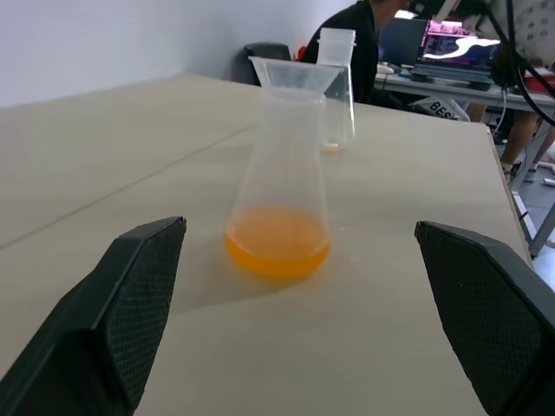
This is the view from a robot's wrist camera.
**Question:** Are the camera and the spot at [20, 256] separated by more than 110 millimetres? Write 1 for yes and 0 for no.
**Answer:** 1

**Question:** How far from the camera would you say the spot at [508, 51] is?
**Answer:** 347 millimetres

**Question:** is the spot at [110, 191] nearer to camera compared to the spot at [131, 283]
Write 1 for yes and 0 for no.
**Answer:** 0

